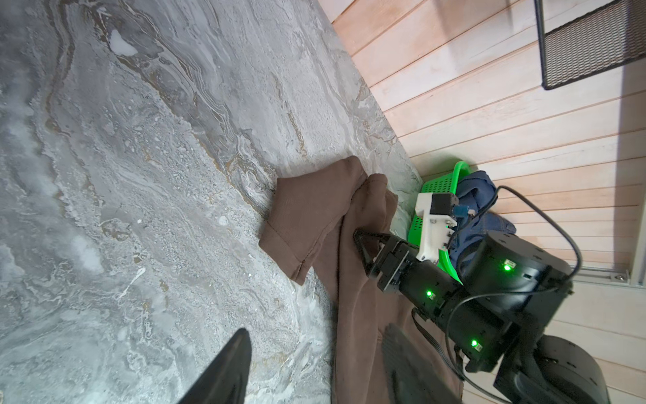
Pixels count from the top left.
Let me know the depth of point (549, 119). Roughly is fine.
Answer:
Around 0.42m.
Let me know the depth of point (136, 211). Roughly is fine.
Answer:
Around 0.21m.
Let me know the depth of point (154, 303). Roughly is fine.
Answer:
Around 0.22m.
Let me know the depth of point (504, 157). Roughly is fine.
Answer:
Around 0.51m.
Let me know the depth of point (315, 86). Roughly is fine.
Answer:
Around 0.37m.
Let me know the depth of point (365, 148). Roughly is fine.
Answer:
Around 0.45m.
